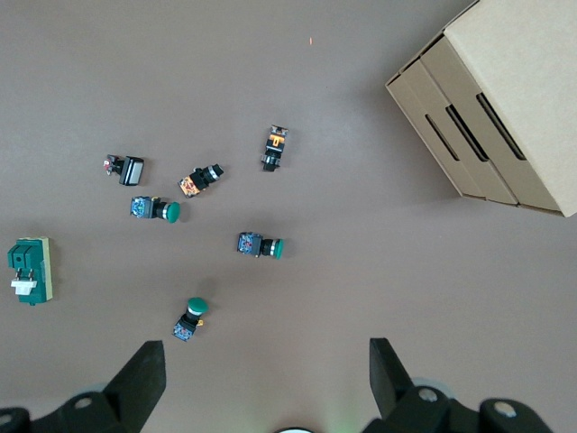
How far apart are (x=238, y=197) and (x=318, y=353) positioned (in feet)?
1.116

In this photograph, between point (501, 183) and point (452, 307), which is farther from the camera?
point (452, 307)

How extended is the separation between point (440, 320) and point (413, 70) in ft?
1.502

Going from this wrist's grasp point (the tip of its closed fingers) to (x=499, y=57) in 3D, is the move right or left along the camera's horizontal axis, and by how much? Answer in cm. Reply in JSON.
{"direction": "right", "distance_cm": 22.4}

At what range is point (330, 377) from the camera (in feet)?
2.256

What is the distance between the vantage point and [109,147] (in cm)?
62.8

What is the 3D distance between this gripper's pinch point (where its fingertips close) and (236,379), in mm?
598

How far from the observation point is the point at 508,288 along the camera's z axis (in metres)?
0.651

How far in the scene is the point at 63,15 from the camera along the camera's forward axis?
0.596 m

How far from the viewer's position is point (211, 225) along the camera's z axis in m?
0.645

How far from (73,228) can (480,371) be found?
32.67 inches

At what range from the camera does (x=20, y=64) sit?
0.609m

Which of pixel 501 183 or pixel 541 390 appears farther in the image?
pixel 541 390

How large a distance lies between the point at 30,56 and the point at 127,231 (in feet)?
1.137

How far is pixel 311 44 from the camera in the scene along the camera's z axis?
59.3cm

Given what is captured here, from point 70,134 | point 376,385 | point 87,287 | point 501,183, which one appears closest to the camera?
point 376,385

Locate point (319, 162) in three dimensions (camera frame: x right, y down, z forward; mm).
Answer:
(52, -98, 624)

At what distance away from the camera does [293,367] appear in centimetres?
68.6

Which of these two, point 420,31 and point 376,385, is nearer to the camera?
point 376,385

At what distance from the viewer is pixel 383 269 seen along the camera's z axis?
65.2cm

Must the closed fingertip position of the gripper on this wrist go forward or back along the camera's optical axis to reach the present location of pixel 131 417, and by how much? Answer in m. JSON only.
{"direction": "back", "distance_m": 0.045}

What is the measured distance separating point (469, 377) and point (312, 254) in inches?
15.66

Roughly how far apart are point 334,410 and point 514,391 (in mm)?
356

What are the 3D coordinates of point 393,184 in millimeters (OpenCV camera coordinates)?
(185, -60, 627)

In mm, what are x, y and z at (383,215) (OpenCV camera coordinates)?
(169, -5, 636)

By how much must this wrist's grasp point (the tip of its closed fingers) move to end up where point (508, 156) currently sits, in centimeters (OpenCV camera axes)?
(26.3, -13.1, 23.6)

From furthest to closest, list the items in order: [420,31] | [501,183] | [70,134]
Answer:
[70,134] → [420,31] → [501,183]
